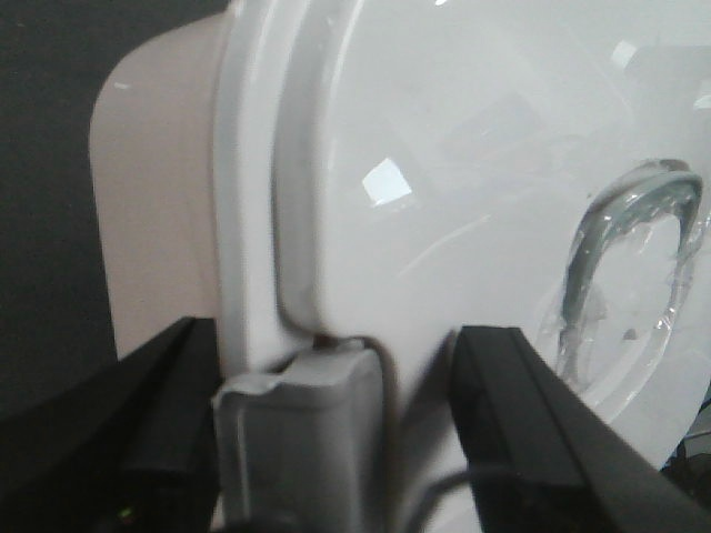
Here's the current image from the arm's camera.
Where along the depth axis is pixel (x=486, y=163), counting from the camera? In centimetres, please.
10.8 centimetres
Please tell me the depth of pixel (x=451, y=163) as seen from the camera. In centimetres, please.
10.2 centimetres
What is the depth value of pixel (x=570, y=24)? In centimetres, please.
11.3 centimetres
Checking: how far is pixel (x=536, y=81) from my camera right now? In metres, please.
0.111 metres
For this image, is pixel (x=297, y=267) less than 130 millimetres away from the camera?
yes
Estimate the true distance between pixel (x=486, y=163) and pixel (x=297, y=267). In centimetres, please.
4.4 centimetres
